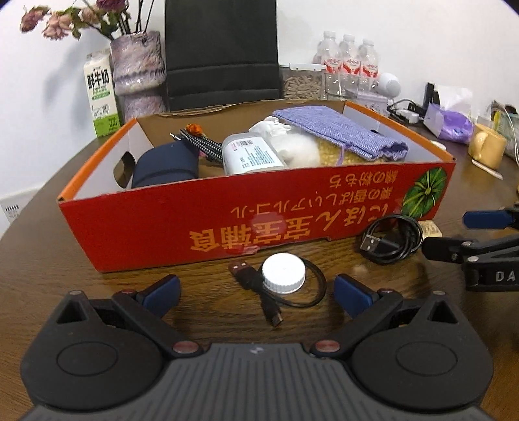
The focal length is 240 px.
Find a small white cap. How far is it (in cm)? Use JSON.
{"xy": [283, 271], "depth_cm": 15.8}
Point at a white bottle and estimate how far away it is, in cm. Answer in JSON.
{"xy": [368, 56], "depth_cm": 52.6}
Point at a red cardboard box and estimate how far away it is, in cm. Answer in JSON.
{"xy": [199, 220], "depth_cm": 14.9}
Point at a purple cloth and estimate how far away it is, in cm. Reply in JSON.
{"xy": [319, 120], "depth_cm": 24.4}
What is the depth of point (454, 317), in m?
0.062
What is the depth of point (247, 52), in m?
0.448
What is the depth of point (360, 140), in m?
0.205
